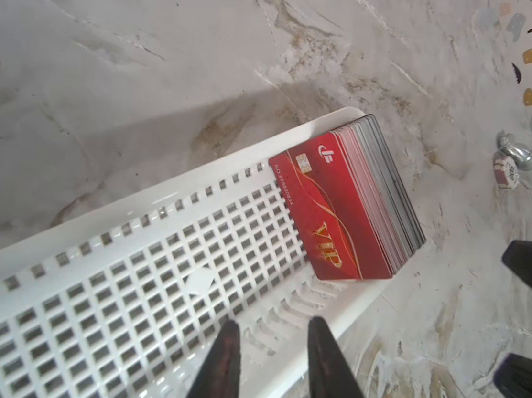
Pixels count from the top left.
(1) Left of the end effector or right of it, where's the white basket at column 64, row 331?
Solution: Left.
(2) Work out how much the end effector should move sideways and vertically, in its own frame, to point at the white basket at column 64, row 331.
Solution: Left 9.3 centimeters; down 4.3 centimeters.
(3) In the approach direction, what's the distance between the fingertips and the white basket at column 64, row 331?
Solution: 3.7 centimeters.
